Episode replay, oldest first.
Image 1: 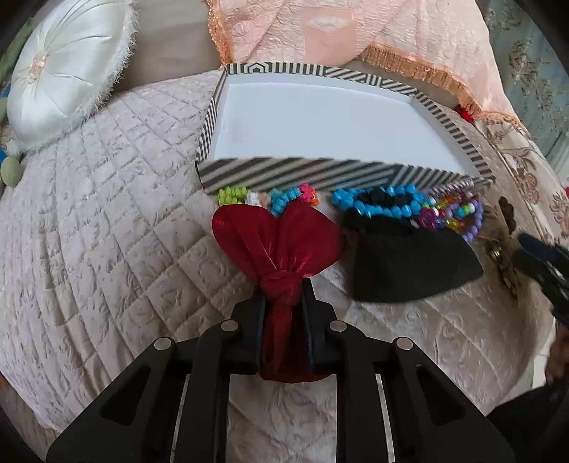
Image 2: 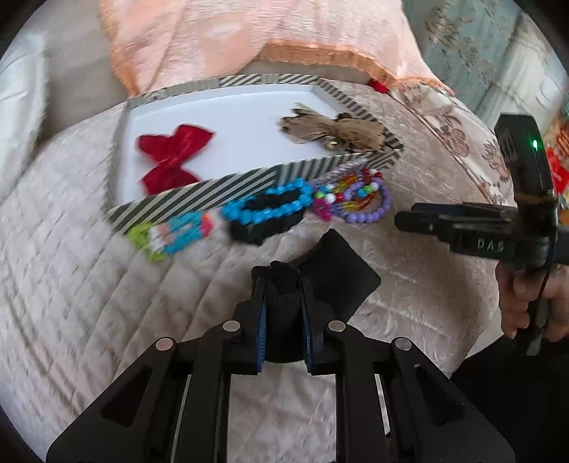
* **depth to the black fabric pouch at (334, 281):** 0.130 m
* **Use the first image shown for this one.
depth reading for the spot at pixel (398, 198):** 0.156 m
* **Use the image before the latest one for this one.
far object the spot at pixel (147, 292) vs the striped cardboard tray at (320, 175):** the striped cardboard tray at (320, 175)
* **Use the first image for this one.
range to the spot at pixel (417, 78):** 0.329 m
